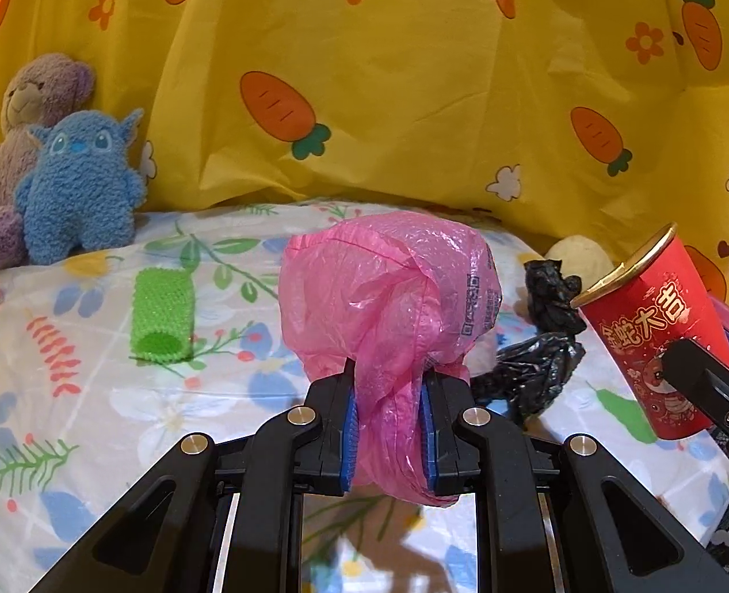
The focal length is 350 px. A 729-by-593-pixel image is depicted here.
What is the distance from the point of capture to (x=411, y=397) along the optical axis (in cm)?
8.8

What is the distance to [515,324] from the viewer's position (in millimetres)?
357

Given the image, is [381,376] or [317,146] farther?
[317,146]

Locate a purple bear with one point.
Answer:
(20,151)

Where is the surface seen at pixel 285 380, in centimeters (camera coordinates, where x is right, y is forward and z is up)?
(-6.2, 26.4, -6.6)

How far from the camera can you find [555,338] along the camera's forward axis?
0.260 metres

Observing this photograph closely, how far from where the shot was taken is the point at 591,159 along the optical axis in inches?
20.50

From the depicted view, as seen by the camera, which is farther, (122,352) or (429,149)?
(429,149)

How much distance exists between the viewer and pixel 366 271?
92mm

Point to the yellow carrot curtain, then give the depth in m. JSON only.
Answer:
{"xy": [423, 71], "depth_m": 0.375}

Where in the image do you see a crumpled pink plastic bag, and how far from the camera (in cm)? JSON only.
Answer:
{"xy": [388, 295], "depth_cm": 8.7}

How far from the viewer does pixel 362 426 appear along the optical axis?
10.0 centimetres

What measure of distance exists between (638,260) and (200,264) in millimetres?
397

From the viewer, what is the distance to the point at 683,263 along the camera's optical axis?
9.0 centimetres

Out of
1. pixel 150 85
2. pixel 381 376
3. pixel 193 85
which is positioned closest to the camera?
pixel 381 376

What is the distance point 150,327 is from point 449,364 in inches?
9.23

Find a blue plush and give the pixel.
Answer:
[80, 186]

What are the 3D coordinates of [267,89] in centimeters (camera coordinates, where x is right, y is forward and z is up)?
(-14.5, 42.9, 29.3)

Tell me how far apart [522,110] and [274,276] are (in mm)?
412

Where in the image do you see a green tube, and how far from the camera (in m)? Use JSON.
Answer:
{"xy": [161, 315], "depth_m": 0.250}

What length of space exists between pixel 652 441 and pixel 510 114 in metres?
0.432

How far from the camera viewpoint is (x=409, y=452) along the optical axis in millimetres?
91
